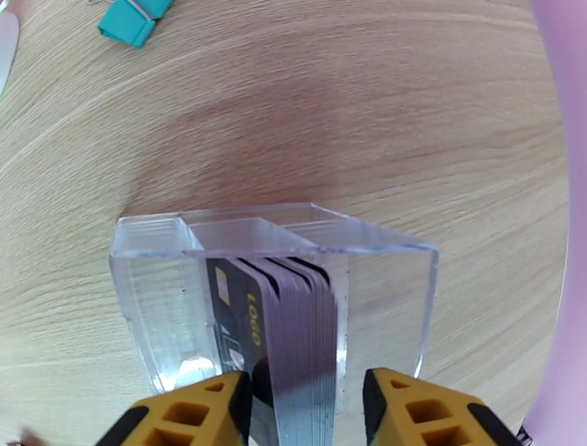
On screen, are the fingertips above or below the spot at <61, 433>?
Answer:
above
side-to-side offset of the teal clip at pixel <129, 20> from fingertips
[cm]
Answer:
left: 7.8
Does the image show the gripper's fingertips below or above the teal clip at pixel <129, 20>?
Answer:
below
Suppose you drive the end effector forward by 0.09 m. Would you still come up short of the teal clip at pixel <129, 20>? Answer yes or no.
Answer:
no
